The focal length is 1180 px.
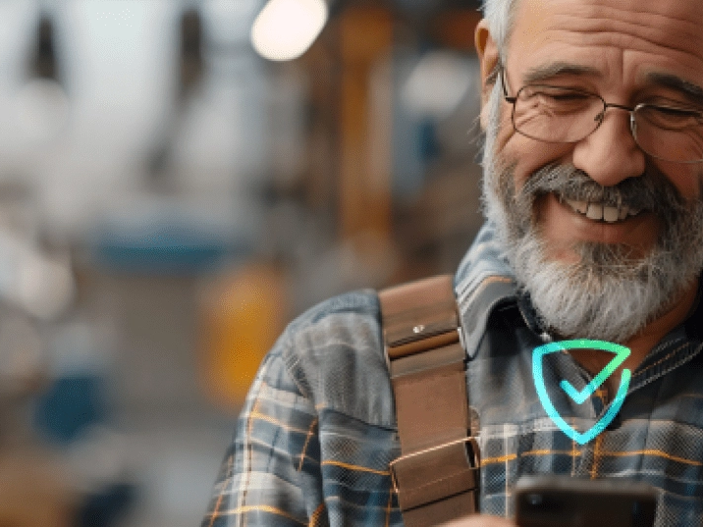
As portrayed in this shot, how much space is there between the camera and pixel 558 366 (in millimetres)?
1712

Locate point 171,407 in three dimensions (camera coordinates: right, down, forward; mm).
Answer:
(-3625, 2910, 23902)

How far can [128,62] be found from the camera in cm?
2217

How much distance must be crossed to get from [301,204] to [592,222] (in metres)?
20.3

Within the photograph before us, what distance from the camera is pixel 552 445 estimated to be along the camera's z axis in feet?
5.36

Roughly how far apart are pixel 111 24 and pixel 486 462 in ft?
68.9

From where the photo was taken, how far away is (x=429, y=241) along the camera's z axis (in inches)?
522

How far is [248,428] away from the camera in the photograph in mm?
1692

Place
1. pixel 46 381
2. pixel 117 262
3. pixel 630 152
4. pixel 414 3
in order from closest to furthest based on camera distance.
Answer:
pixel 630 152, pixel 414 3, pixel 46 381, pixel 117 262

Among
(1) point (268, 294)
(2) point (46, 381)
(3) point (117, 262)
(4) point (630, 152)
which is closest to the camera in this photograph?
(4) point (630, 152)

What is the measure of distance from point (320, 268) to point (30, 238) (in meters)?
4.58

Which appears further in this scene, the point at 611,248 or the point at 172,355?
the point at 172,355

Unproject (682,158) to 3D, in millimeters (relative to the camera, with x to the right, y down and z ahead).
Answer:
(468, -148, 1649)

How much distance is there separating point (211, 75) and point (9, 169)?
5.35 metres

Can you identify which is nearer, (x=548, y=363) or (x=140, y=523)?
(x=548, y=363)

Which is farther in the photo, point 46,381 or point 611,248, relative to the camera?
point 46,381

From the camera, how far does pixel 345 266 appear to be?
1351cm

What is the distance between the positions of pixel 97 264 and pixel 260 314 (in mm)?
6042

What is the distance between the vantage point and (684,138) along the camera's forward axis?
1.65m

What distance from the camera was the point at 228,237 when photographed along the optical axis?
21327 mm

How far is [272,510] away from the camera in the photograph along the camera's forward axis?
162cm

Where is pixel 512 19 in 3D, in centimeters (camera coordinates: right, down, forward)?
(24, -36, 173)

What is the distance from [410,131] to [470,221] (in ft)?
16.9
